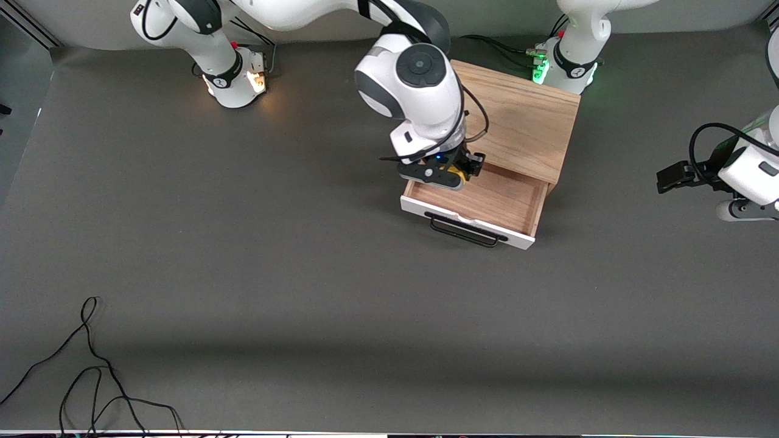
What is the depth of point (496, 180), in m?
1.00
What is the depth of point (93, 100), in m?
1.31
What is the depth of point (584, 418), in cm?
92.1
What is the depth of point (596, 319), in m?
0.99
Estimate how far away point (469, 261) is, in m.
1.07
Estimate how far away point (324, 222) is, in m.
1.12
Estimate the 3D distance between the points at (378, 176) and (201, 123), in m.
0.60
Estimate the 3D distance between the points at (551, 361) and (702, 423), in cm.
34.6
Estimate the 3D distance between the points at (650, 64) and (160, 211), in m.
1.57
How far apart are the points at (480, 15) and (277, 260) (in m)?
0.98
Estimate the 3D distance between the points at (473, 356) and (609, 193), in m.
0.59
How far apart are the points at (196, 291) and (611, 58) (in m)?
1.44
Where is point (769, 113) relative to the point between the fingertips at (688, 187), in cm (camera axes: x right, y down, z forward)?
-5.3, -7.3, -20.2
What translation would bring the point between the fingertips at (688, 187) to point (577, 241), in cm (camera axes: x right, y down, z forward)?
-0.7, 11.6, 38.6
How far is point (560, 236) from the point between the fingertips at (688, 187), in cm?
40.7
